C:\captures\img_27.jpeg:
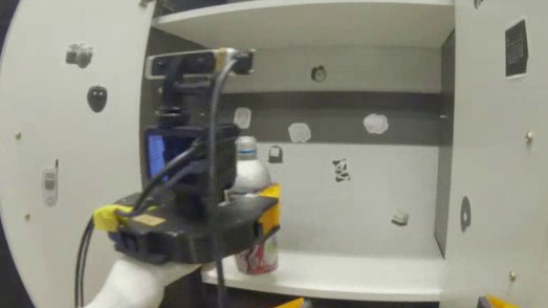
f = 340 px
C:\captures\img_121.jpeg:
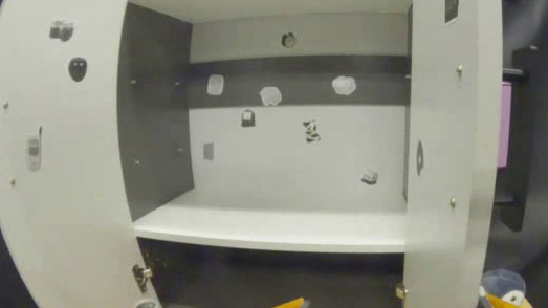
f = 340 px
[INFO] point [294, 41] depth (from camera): 28 inches
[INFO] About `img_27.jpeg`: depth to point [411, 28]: 20 inches
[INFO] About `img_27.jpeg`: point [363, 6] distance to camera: 17 inches
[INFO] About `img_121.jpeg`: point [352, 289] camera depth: 26 inches
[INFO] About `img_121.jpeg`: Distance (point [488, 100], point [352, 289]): 25 inches
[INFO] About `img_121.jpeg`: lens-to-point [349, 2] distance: 23 inches
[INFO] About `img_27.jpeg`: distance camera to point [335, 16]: 19 inches
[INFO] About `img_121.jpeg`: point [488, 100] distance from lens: 6 inches
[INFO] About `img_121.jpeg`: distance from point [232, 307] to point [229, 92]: 21 inches
